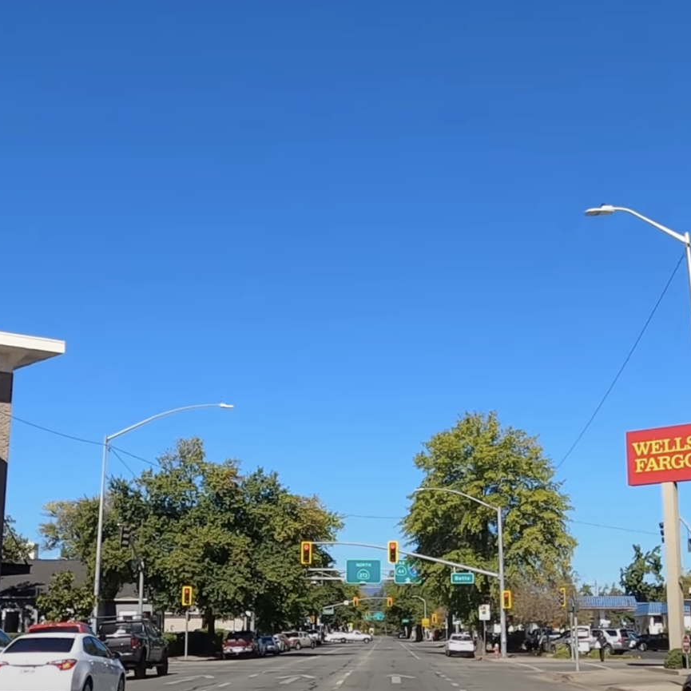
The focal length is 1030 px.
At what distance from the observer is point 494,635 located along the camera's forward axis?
2743 inches

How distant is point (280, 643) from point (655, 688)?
151ft

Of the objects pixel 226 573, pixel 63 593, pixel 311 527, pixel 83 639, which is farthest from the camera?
pixel 311 527

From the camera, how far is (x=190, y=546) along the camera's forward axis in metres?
55.5

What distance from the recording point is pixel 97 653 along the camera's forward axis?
1952cm

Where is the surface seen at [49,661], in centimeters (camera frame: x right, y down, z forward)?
(-518, 553, 1788)

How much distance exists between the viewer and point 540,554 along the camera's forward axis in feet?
201

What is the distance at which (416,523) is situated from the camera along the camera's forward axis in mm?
63002

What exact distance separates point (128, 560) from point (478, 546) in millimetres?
21707

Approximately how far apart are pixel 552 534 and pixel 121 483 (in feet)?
84.6

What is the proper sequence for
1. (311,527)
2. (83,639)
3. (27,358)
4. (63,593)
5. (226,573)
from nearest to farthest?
(83,639) → (63,593) → (27,358) → (226,573) → (311,527)

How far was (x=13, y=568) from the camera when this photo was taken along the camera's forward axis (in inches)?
1794

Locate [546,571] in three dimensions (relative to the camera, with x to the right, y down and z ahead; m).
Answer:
(12.32, 13.84, 62.57)

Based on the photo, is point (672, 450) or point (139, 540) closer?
point (672, 450)

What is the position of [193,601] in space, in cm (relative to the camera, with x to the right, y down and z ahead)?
(-795, 1344, 5360)

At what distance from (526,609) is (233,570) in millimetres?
27938

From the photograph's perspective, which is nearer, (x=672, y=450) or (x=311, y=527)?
(x=672, y=450)

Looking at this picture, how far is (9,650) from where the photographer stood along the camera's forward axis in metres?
18.3

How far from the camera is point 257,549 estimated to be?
191 ft

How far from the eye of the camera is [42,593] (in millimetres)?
44859

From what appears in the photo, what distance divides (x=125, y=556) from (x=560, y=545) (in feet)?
84.5

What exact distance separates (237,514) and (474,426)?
16.4m

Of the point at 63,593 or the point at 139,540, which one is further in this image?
the point at 139,540
